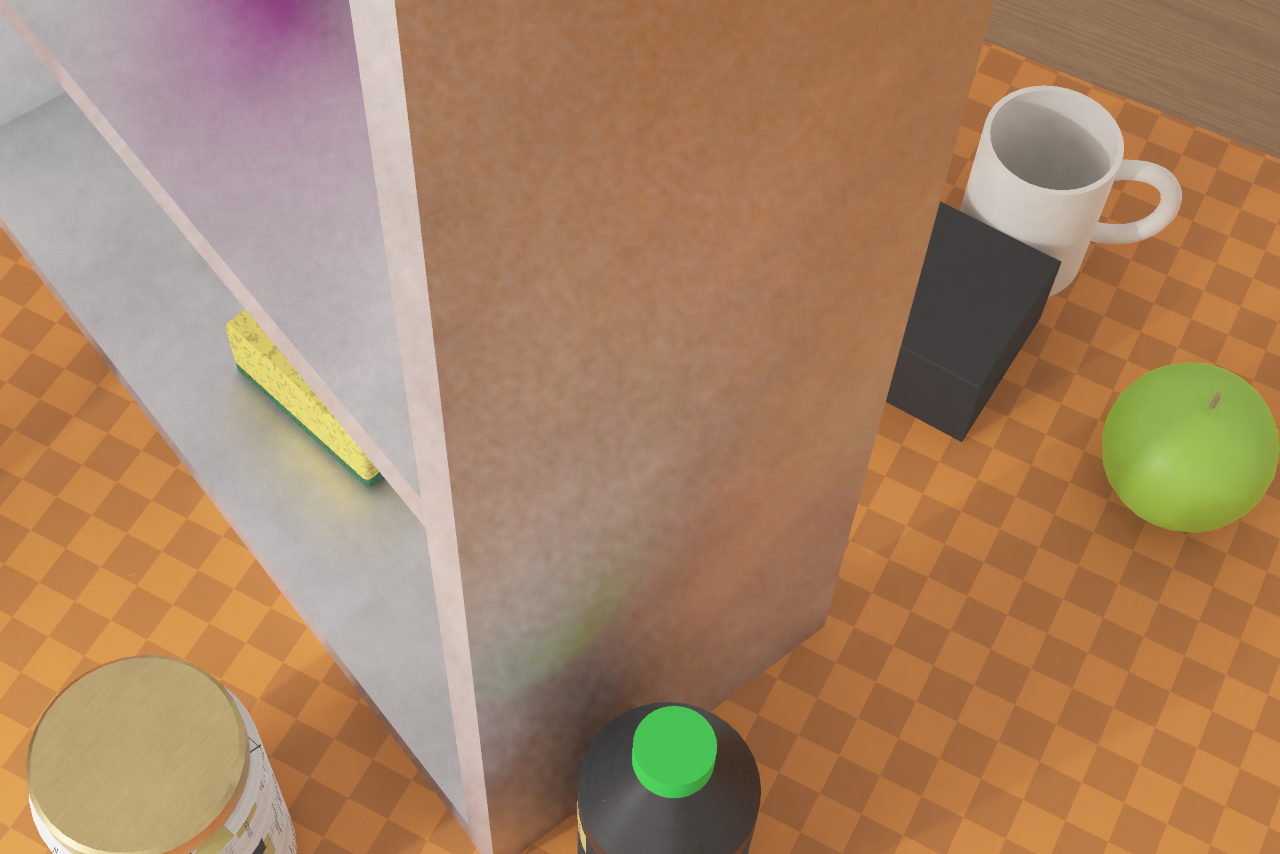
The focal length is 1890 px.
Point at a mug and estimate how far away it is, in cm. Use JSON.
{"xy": [1059, 158], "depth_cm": 94.7}
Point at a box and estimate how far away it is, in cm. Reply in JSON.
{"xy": [967, 320], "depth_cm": 88.4}
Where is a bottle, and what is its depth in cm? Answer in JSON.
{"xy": [667, 785], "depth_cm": 66.6}
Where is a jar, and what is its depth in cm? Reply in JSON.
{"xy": [153, 766], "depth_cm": 68.0}
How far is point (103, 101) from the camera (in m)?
0.614
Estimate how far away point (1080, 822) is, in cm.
81.2
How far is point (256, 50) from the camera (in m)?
0.627
